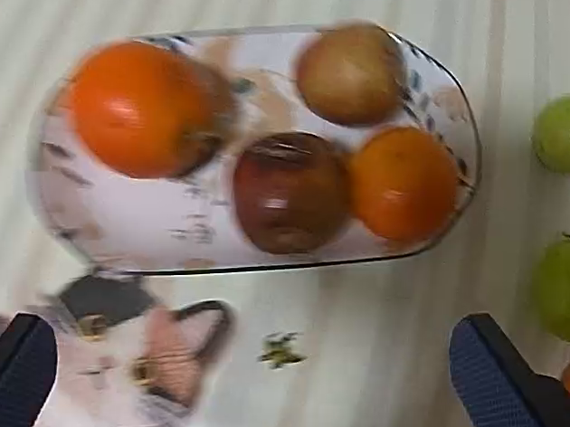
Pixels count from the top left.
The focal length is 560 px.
Query: Looking at the brownish apple at (351, 73), how wide is it, in cm?
Result: 6.6 cm
Query: How wide is the dark red apple at (289, 193), for grasping purposes, in cm?
Result: 6.3 cm
Query: distance camera the dark red apple at (289, 193)
Use cm.
Result: 27.4 cm
Query: How far is it from the white oval plate at (101, 220) over to the dark red apple at (289, 193), in cm?
Result: 12.2 cm
